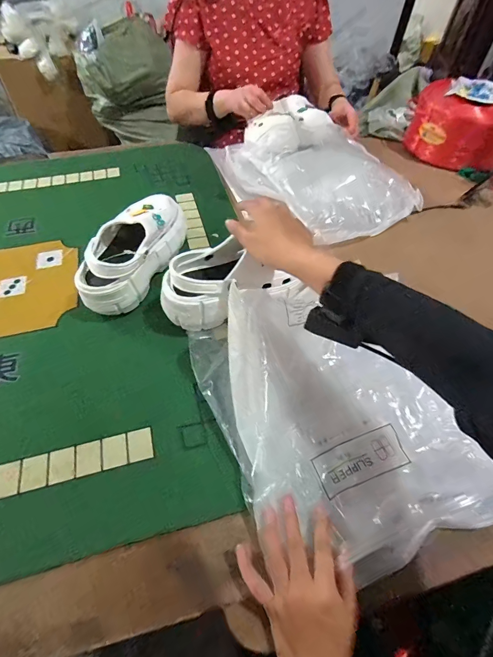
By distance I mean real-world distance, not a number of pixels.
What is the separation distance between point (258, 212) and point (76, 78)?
1.75m

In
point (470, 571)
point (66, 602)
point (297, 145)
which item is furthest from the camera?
point (297, 145)

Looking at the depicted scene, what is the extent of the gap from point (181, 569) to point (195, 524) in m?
0.04

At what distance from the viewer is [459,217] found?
2.453ft

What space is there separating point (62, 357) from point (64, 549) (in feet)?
0.81

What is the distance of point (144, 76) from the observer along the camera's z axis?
1.38m

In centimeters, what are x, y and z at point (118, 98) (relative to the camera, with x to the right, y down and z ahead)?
(-54.2, -97.2, 143.2)

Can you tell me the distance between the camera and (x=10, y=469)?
0.40 metres

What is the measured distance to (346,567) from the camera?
0.34 m

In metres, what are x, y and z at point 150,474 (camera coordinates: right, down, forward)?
(-0.116, 0.177, 0.410)

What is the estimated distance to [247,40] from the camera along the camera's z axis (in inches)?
34.45

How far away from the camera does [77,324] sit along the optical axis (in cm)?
52.6

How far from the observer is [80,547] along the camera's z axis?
1.200 feet

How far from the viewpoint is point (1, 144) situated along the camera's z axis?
148.7cm

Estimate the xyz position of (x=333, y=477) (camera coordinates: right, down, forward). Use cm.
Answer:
(10.4, 17.8, 40.4)

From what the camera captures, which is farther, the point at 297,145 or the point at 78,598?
the point at 297,145

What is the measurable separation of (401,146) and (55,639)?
1.13 metres

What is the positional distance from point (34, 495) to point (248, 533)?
246 millimetres

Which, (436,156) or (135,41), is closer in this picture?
(436,156)

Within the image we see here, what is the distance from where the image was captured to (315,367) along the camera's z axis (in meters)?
0.47

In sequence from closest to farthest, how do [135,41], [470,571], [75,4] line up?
[470,571]
[135,41]
[75,4]

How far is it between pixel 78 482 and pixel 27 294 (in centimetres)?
34.2

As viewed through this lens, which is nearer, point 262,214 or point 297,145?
point 262,214
